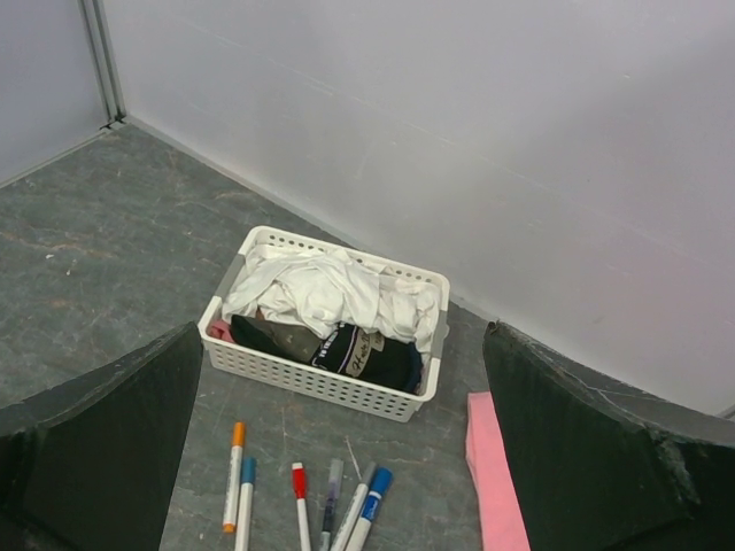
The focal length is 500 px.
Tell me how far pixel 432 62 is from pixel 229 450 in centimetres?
53.4

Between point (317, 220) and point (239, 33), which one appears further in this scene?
point (317, 220)

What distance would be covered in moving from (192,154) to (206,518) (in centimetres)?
65.6

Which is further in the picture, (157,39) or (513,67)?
(157,39)

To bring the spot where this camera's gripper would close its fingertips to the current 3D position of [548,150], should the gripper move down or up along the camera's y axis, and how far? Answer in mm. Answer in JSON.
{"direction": "up", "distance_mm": 169}

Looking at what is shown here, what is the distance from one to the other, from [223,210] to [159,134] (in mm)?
255

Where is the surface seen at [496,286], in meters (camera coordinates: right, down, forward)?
(0.199, 0.017, 0.777)

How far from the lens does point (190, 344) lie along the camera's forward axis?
0.135 meters

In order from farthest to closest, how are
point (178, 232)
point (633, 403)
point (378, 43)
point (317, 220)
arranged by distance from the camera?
point (317, 220), point (178, 232), point (378, 43), point (633, 403)

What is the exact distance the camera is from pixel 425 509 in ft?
1.898

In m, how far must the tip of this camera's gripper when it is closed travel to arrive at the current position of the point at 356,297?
0.492

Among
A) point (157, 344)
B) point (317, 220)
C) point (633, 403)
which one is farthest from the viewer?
point (317, 220)

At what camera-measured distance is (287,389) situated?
2.118 feet

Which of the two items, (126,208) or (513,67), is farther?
(126,208)

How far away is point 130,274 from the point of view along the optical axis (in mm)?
723

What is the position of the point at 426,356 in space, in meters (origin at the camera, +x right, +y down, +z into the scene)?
(0.075, 0.104, 0.638)

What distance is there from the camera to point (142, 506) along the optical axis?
104mm

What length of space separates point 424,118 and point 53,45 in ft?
2.200

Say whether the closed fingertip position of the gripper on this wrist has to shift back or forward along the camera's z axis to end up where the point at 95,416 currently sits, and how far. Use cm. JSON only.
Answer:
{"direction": "back", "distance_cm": 6.5}

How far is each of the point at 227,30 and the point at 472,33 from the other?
1.271ft

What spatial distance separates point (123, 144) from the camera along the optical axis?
919 millimetres

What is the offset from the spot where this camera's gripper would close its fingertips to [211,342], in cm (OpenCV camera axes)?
(-18.0, 6.4, 43.9)

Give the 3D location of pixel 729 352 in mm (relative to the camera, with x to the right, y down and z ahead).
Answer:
(461, 99, 646)

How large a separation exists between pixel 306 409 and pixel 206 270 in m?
0.274

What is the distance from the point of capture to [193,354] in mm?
138

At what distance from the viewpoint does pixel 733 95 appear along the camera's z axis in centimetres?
49.0

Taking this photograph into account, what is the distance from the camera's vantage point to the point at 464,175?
690 millimetres
